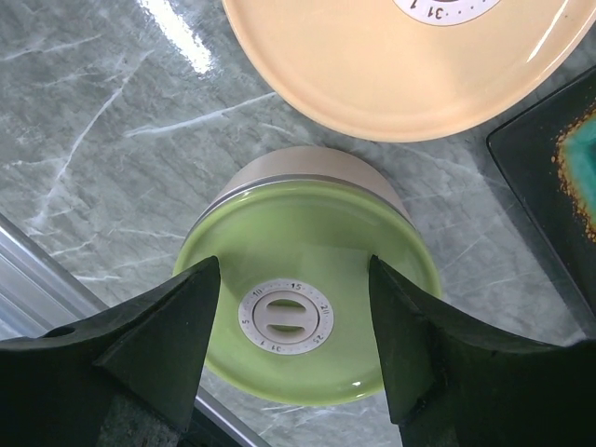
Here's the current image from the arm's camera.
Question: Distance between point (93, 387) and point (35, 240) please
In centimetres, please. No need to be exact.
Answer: Roughly 22 centimetres.

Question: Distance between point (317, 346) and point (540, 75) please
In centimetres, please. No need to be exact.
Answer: Roughly 13 centimetres.

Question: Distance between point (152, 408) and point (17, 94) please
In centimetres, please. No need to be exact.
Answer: Roughly 20 centimetres.

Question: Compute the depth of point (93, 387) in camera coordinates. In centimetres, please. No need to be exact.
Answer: Depth: 6 centimetres.

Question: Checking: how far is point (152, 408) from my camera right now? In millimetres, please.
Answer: Looks like 87 millimetres.

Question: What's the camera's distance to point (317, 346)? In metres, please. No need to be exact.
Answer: Estimated at 0.17 metres.

